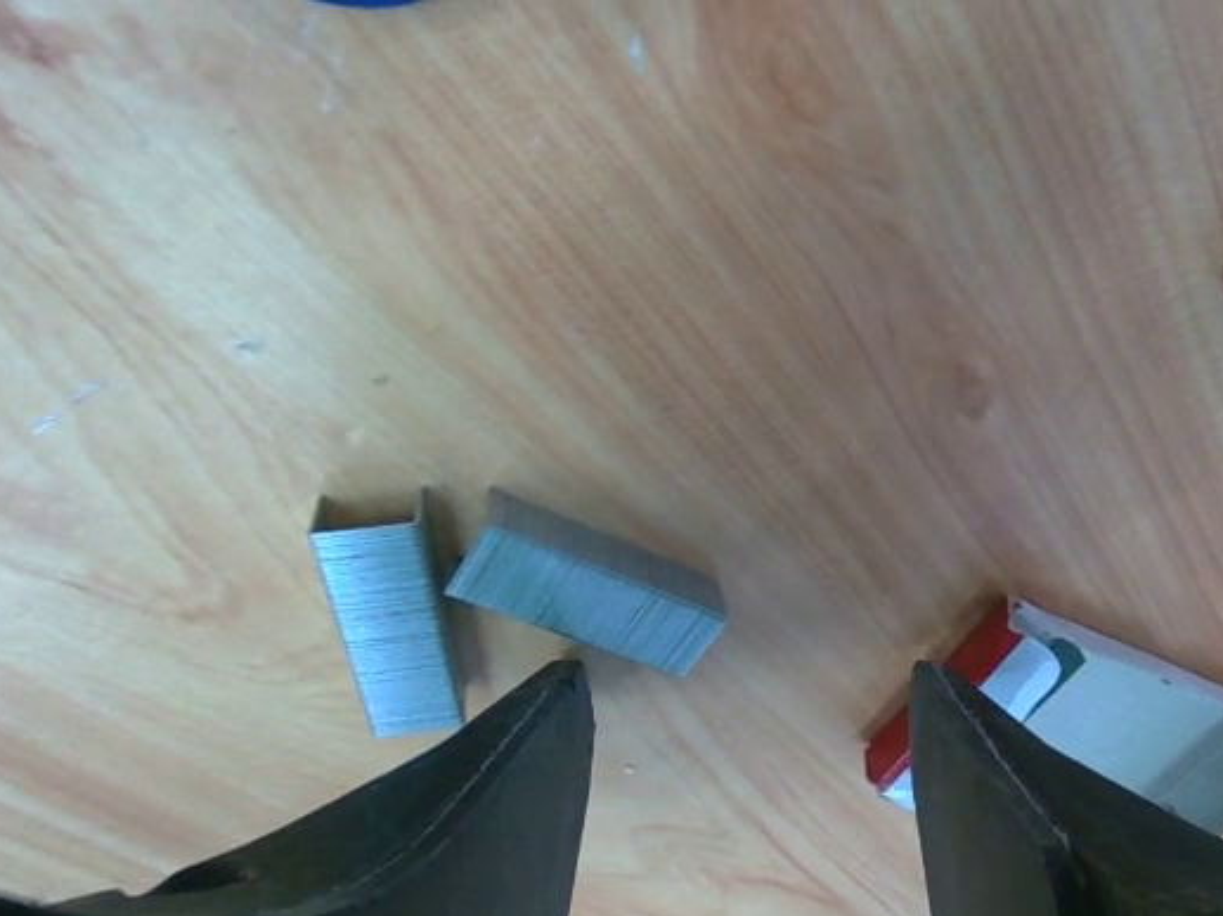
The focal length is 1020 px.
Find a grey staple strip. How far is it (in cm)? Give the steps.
Position in the image: (374, 557)
Opposite edges: (339, 624), (437, 607)
Size in pixels = sqrt((437 - 339)**2 + (624 - 607)**2) = 99 px
True size ~ 1.2 cm
Depth = focal length * true size / size in pixels = 1020 * 1.2 / 99 = 12.4 cm
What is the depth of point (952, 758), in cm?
11.3
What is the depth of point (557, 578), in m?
0.129
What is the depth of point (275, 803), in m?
0.156
